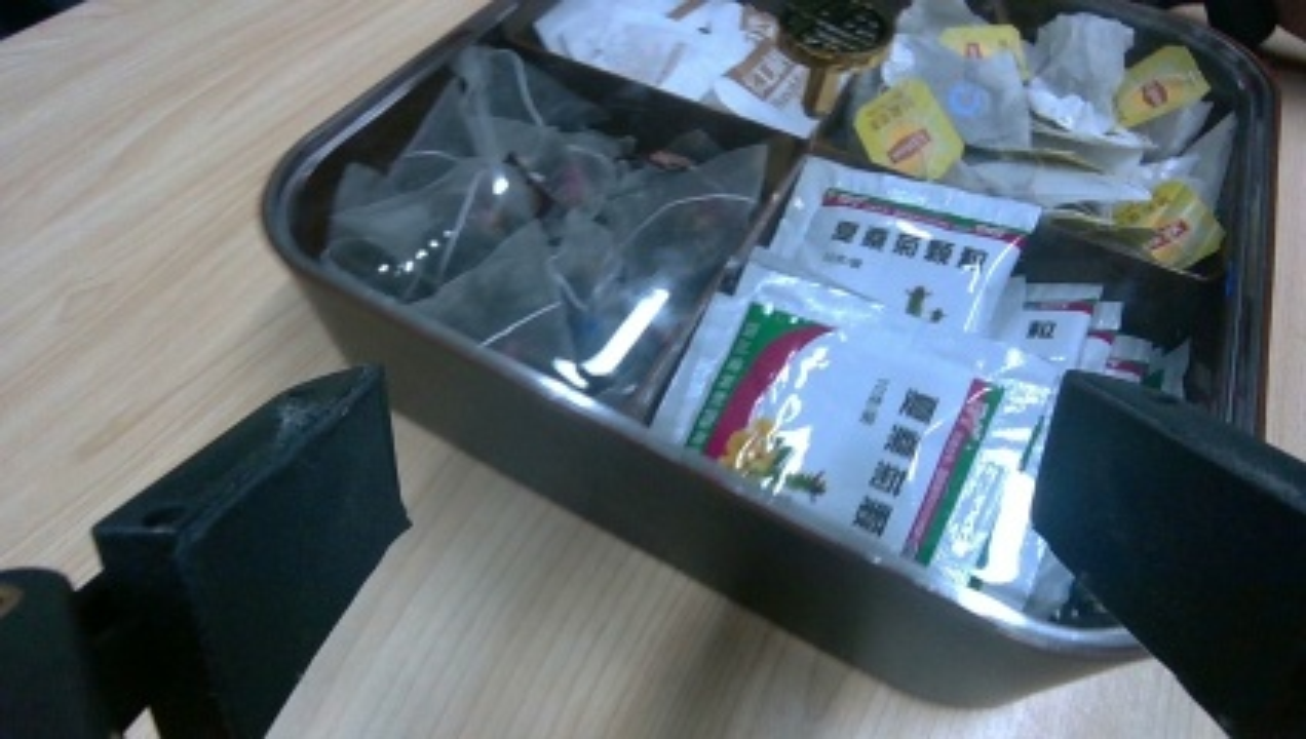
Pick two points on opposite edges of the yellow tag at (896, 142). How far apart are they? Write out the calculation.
Physical span ≈ 2.8 cm
Edges: (870, 159), (944, 115)
Span in pixels = √((944 − 870)² + (159 − 115)²) = 86 px
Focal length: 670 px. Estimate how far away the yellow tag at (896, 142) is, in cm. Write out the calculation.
Depth = focal length × physical span / span in pixels = 670 × 2.8 / 86 = 21.8 cm
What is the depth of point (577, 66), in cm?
23.6
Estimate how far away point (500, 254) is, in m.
0.187
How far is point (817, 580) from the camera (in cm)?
14.5
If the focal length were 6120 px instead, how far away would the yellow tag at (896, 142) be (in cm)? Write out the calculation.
Depth = focal length × physical span / span in pixels = 6120 × 2.8 / 86 = 199.3 cm
